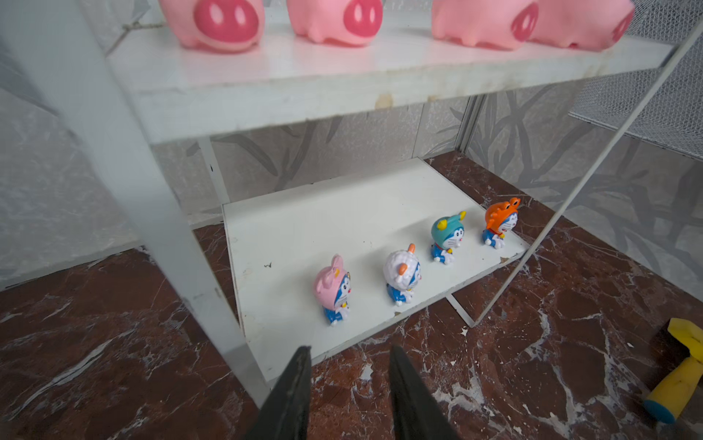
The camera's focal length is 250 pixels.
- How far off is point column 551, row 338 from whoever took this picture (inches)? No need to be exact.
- It's about 14 in away.
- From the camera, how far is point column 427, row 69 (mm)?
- Roughly 78 mm.
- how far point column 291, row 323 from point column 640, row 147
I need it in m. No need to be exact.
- About 0.72 m, straight-line.
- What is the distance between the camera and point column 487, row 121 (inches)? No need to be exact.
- Point column 487, row 121 sits about 29 in away.
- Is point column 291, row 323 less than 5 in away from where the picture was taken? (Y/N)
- N
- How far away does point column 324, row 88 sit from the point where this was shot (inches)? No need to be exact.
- 3 in.
